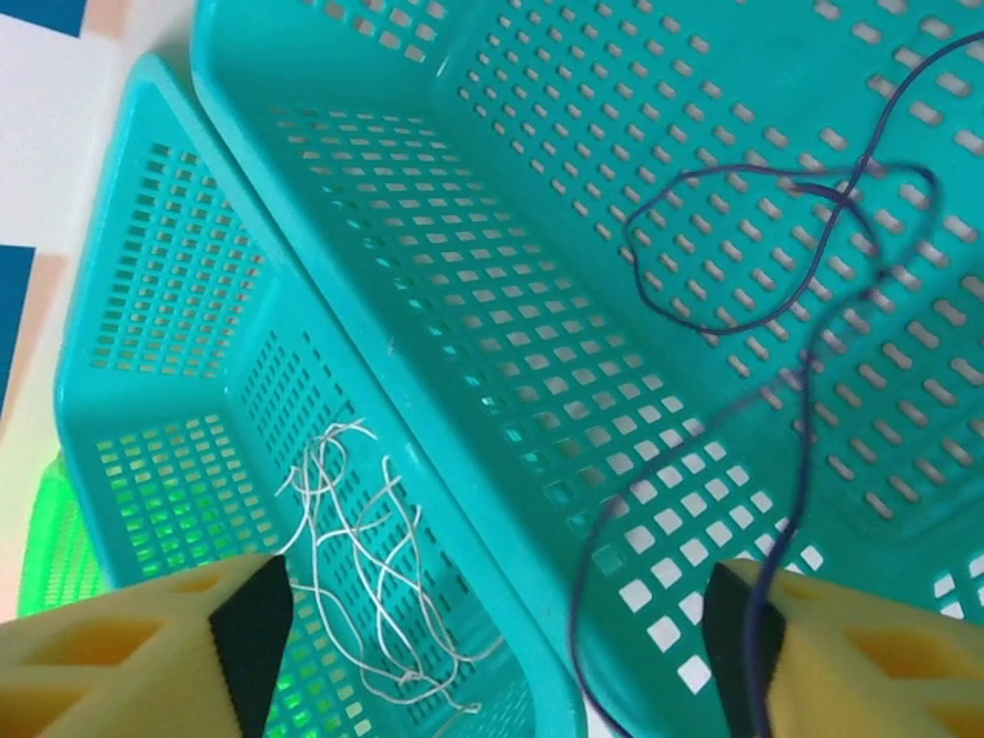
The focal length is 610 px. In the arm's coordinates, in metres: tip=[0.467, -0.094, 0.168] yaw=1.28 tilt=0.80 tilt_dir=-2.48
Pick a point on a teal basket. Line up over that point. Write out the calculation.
Teal basket: pixel (452, 157)
Where the gripper would land: (765, 461)
Error right in the picture ≈ -0.134 m
Error up in the picture ≈ 0.123 m
Picture right, in the arm's axes = (cos(yaw), sin(yaw)) = (cos(1.28), sin(1.28)) = (0.287, 0.958)
Picture up, in the arm's axes = (-sin(yaw), cos(yaw)) = (-0.958, 0.287)
Move = error right · picture right + error up · picture up = -0.134 · (0.287, 0.958) + 0.123 · (-0.958, 0.287) = (-0.156, -0.093) m
Goal = tip + move = (0.467, -0.094) + (-0.156, -0.093) = (0.311, -0.187) m
Length of the move = √((-0.156)² + (-0.093)²) = 0.182 m
Lined up already (within 0.02 m)? 0.182 ≥ 0.02, so no
